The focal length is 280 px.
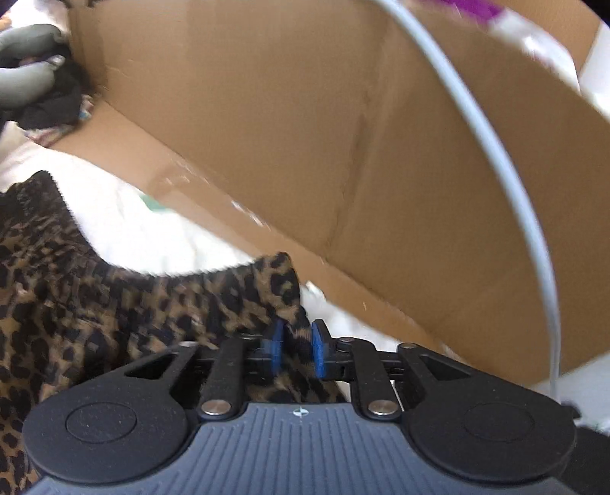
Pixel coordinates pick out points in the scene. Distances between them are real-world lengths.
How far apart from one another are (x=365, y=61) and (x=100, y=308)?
0.207 meters

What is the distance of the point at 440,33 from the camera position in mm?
80

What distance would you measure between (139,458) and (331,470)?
1.41 inches

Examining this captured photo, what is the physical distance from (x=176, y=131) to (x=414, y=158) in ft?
0.901

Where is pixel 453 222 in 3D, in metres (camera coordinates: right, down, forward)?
(0.085, -0.020, 0.144)

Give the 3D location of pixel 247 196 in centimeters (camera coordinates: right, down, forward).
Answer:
(-5.3, -5.9, 26.7)

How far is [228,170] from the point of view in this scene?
0.864 ft

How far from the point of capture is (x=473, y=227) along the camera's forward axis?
0.443 feet

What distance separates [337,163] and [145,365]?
0.524ft

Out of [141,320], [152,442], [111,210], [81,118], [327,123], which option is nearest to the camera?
[152,442]

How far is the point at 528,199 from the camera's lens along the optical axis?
3.81 inches

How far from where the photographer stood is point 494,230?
0.411 ft

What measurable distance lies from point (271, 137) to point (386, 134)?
3.78 inches

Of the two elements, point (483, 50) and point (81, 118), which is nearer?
point (483, 50)

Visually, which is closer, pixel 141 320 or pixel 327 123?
pixel 141 320

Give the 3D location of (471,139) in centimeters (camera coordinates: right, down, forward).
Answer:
(7.7, -5.4, 10.5)

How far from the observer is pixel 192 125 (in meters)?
0.261

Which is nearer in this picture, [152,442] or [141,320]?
[152,442]

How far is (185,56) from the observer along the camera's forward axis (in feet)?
0.681

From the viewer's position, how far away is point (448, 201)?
138 mm

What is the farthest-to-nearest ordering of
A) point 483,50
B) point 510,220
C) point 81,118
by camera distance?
point 81,118 → point 510,220 → point 483,50

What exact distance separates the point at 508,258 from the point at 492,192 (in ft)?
0.135

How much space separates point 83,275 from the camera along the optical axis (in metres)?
0.150
